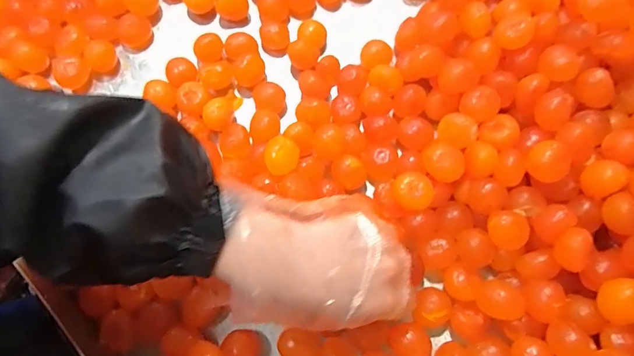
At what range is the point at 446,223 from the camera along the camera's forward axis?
1.173 feet

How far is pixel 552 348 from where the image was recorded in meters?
0.302

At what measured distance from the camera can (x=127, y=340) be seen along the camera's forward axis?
33.7cm

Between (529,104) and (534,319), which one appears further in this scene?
(529,104)

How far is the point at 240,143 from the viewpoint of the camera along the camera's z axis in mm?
375

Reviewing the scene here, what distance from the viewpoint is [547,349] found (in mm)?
305

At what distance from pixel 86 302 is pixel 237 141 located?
0.585ft

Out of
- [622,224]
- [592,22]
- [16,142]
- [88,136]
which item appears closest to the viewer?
[16,142]

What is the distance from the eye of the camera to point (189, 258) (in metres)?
0.239

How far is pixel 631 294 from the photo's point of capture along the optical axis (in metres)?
0.279

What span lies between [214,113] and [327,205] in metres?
0.153

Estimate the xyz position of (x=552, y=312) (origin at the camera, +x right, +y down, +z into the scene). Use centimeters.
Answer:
(16.9, 9.6, 30.5)

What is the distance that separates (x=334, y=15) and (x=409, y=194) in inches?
8.62

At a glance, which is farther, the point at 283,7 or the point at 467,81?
the point at 283,7

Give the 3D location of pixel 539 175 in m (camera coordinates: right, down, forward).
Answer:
(0.171, -0.002, 0.326)

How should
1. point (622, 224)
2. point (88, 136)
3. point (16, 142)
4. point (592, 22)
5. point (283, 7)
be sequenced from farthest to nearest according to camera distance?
point (283, 7) > point (592, 22) > point (622, 224) > point (88, 136) > point (16, 142)

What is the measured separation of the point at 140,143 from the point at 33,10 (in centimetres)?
29.9

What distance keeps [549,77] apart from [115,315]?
40.3 centimetres

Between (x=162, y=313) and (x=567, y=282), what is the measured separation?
320 mm

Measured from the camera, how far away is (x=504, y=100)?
14.44 inches

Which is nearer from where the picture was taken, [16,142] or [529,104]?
[16,142]

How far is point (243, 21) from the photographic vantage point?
43.9cm

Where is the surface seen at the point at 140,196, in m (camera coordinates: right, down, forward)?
(-0.090, 0.010, 0.216)
